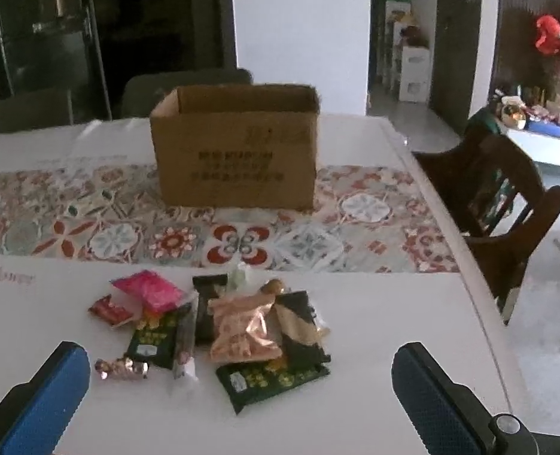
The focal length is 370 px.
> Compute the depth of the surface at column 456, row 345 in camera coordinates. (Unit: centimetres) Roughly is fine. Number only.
34
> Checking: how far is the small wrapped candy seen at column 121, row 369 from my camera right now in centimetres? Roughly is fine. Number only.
30
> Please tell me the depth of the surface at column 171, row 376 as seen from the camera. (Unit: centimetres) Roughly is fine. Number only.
31
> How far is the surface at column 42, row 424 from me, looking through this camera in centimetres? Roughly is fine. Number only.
7
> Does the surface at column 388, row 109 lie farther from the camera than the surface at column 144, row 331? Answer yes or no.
Yes.
